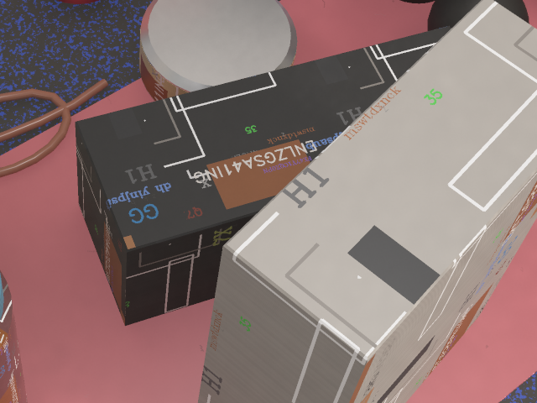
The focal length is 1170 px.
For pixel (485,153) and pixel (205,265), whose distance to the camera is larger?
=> pixel (205,265)
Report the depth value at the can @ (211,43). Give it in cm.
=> around 62.3 centimetres
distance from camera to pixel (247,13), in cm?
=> around 63.7 centimetres
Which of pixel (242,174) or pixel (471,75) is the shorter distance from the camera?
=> pixel (471,75)
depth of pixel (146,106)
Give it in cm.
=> around 54.8 centimetres
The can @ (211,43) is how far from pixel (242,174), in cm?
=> around 11.6 centimetres
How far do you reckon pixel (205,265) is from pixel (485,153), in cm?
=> around 18.2 centimetres
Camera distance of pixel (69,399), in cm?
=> around 54.4 centimetres
